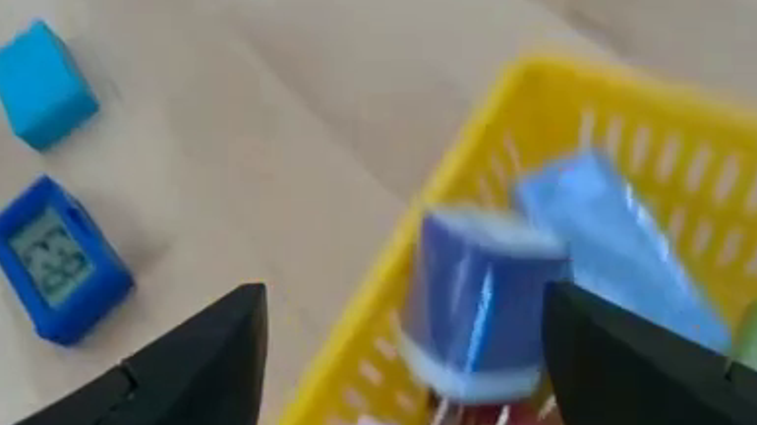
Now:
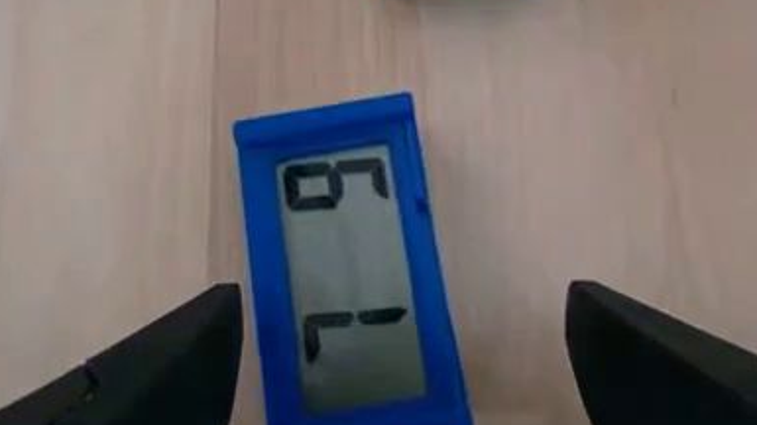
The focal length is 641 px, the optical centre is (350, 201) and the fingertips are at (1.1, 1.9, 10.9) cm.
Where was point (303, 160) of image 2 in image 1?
[17, 229]
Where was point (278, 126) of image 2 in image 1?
out of view
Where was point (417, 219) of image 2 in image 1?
[73, 220]
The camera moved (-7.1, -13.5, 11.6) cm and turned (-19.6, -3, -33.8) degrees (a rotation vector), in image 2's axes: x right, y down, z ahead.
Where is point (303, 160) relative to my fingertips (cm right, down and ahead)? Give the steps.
In image 1: (17, 229)
Lens distortion: small
Corrected for the turn = (17, 229) rotated by (19.6, 3, 33.8) degrees = (137, -181)
Disparity in y = -181 - 160 = -341 px
Pixels from centre = -181 - 201 = -382 px
Depth = (focal length * move down - pixels from centre * move ahead) / disparity = (641 * (-13.5) - (-382) * 11.6) / (-341) = (-8653.5 - (-4431.2)) / (-341) = -4222.3 / (-341) = 12.4 cm
Right of the camera = (x - centre x) * depth / focal length = (303 - 350) * 12.4 / 641 = -0.9 cm
Down from the camera = (y - centre y) * depth / focal length = (160 - 201) * 12.4 / 641 = -0.8 cm
From the fingertips = (right, down, depth) - fingertips = (-0.9, -0.8, 12.4) - (1.1, 1.9, 10.9) = (-2.0, -2.7, 1.5) cm
Between the fingers? no
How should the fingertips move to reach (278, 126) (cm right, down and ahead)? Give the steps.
In image 1: out of view, so can't triangulate
Depth by eye ~ 11.9 cm
Right of the camera = (x - centre x) * depth / focal length = (278 - 350) * 11.9 / 641 = -1.3 cm
Down from the camera = (y - centre y) * depth / focal length = (126 - 201) * 11.9 / 641 = -1.4 cm
From the fingertips = (right, down, depth) - fingertips = (-1.3, -1.4, 11.9) - (1.1, 1.9, 10.9) = (-2.4, -3.3, 1.0) cm
Between the fingers? no
